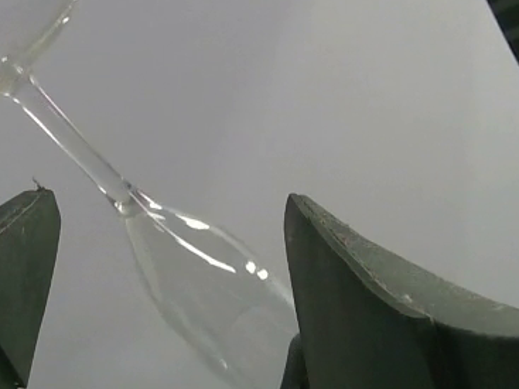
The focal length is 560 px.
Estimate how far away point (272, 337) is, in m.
0.647
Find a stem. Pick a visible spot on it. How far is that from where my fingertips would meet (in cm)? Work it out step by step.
Where the fingertips would meet: pixel (170, 200), depth ~ 15.0 cm
Stem: pixel (28, 95), depth ~ 64.5 cm
Forward = object depth - fingertip depth = 64.5 - 15.0 = 49.5 cm
Right of the fingertips ~ -18.0 cm
Down from the fingertips ~ -6.8 cm
Straight-line distance = sqrt(forward**2 + right**2 + down**2) = sqrt(49.5**2 + (-18.0)**2 + (-6.8)**2) = 53.1 cm
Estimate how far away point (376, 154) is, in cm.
69.1
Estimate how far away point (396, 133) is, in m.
0.693
